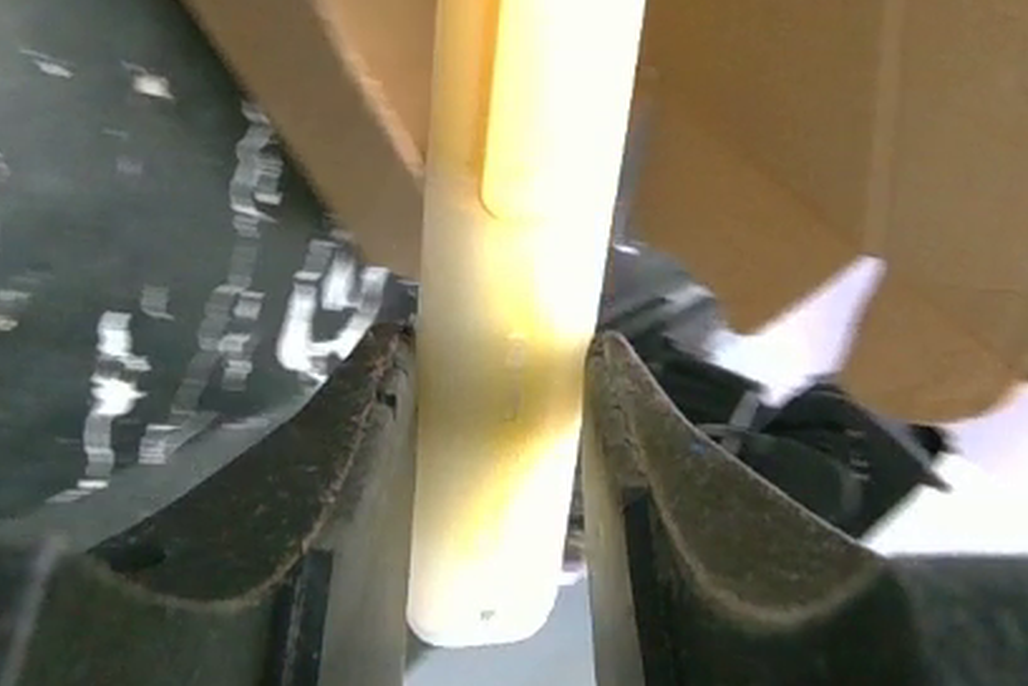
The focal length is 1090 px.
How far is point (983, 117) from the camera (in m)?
0.204
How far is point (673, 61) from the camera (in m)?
0.290
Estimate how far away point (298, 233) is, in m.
0.291
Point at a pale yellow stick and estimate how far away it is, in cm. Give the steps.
Pixel: (535, 112)
Edge pixels: (424, 216), (610, 228)
Apparent size = √((610 − 424)² + (228 − 216)²) = 186 px
Actual size ≈ 2.3 cm
Distance = focal length × actual size / apparent size = 1090 × 2.3 / 186 = 13.5 cm
